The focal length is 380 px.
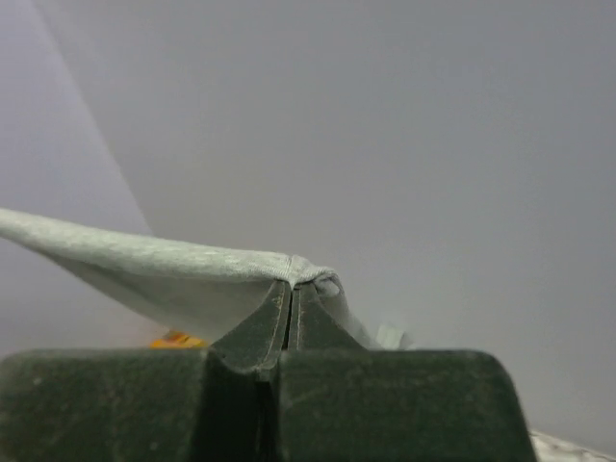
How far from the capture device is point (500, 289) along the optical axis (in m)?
0.554

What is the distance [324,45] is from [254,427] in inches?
20.15

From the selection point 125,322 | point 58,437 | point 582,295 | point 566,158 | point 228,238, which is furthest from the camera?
point 125,322

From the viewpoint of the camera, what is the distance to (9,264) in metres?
0.738

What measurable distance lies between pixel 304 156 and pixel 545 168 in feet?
1.096

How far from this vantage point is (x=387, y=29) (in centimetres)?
43.6

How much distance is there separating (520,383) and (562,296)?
0.655ft

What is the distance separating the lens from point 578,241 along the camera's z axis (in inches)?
18.15

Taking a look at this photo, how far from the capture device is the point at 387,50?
451mm

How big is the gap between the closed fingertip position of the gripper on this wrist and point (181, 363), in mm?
116

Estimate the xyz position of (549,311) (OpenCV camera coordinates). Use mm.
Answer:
(339, 111, 531)

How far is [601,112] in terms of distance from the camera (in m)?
0.378

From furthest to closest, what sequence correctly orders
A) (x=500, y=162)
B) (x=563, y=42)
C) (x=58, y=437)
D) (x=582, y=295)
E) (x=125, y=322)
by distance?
(x=125, y=322) → (x=582, y=295) → (x=500, y=162) → (x=563, y=42) → (x=58, y=437)

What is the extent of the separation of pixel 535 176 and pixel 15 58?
3.056 ft

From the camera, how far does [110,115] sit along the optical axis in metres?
0.821

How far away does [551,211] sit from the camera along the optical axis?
0.457 m

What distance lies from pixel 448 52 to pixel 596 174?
212 mm

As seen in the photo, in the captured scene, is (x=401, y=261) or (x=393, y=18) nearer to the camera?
(x=393, y=18)

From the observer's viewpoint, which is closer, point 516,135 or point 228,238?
point 516,135

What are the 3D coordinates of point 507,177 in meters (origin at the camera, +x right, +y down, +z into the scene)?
(0.243, -0.068, 0.463)

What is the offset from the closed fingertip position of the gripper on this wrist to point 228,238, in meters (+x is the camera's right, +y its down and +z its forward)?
(-0.174, -0.008, 0.682)

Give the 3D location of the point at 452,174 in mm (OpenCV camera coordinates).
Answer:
(187, -77, 496)

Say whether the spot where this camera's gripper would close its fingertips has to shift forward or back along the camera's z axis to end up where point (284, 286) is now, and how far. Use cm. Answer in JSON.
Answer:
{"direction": "back", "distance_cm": 2.1}

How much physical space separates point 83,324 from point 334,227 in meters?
0.642

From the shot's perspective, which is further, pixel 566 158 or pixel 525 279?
pixel 525 279

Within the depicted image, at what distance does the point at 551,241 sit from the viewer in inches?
18.80

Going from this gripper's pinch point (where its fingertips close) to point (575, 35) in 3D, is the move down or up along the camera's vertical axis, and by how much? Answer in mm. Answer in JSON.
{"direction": "up", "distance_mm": 208}
